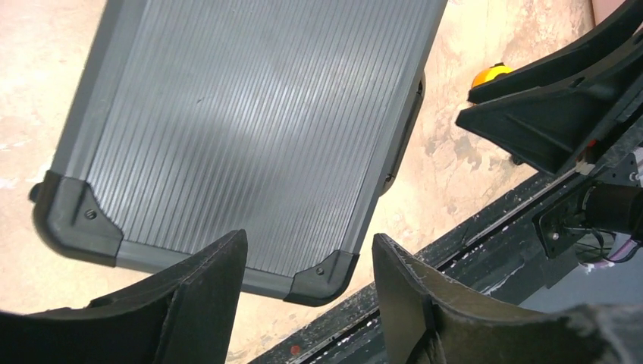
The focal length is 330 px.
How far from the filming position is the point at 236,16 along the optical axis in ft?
0.661

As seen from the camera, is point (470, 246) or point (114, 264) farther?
point (470, 246)

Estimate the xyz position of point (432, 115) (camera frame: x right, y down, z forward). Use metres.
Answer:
(0.121, -0.077, 0.370)

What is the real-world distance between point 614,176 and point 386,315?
53.2 centimetres

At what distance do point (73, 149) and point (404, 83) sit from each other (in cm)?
21.7

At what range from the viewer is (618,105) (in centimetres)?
18.8

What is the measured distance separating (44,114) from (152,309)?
0.278m

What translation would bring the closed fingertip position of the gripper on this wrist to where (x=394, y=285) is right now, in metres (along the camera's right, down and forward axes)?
(0.029, 0.008, -0.045)

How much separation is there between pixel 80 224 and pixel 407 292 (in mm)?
191

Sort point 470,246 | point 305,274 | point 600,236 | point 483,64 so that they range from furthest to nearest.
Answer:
point 600,236, point 470,246, point 483,64, point 305,274

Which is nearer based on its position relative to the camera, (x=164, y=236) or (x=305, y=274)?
(x=164, y=236)

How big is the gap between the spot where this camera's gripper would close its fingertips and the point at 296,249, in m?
0.089

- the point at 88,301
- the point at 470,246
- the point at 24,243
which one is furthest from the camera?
the point at 470,246

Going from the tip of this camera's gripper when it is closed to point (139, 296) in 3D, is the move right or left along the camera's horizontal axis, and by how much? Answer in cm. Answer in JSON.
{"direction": "left", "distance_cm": 3.6}

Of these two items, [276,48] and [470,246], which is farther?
[470,246]

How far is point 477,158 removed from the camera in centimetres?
39.9

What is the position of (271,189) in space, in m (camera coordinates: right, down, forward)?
(-0.037, 0.004, 0.222)

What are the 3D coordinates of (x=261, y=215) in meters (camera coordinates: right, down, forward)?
(-0.044, 0.022, 0.222)

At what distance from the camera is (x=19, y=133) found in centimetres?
25.2

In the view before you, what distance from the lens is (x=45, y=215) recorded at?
0.601ft

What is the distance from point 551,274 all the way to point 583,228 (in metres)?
0.079

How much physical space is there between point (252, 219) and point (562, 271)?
46.9 centimetres

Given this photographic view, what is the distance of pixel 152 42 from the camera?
0.189 meters

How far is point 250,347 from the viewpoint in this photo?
336 millimetres

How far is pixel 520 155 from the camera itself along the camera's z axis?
0.792ft

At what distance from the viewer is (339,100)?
0.753 feet

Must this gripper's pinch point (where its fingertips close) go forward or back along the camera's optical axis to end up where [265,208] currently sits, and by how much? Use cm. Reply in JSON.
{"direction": "forward", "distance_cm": 7.4}
